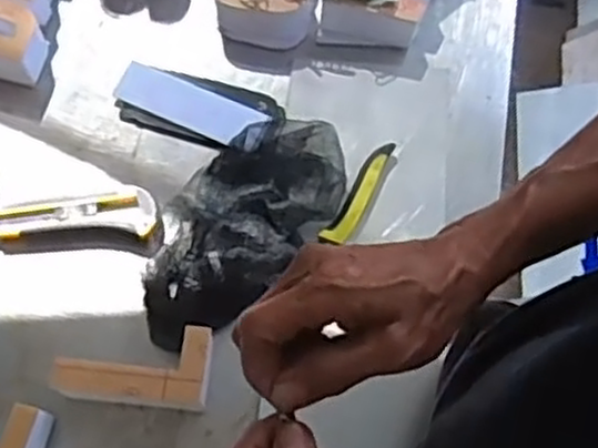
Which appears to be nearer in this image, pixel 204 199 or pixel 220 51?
pixel 204 199

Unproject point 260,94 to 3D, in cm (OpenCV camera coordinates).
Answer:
(-3.4, -11.3, 72.8)

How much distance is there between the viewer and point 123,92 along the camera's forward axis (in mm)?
722

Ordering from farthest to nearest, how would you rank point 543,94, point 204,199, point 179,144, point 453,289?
point 543,94
point 179,144
point 204,199
point 453,289

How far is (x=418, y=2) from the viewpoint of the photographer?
716mm

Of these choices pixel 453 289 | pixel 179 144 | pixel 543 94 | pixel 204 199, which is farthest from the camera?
pixel 543 94

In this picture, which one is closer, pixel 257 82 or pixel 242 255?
pixel 242 255

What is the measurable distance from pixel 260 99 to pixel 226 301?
0.617 feet

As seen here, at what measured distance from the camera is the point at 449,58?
74.7 centimetres

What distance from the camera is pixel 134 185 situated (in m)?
0.676

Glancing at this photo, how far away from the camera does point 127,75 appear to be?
2.378 feet

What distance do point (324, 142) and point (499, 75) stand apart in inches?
7.01

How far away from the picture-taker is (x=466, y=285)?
0.405m

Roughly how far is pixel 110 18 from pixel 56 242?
217mm

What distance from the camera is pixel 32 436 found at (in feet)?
1.938

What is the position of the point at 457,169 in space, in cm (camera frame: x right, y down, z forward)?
(13.6, -4.7, 71.5)

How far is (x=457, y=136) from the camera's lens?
723 millimetres

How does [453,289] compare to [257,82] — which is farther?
[257,82]

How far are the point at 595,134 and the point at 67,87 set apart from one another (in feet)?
1.528

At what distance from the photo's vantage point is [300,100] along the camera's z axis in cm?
72.7

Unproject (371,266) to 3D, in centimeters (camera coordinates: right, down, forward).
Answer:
(3.5, 2.0, 39.9)

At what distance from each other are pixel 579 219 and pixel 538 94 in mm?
1209

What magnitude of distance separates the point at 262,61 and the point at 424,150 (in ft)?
0.539
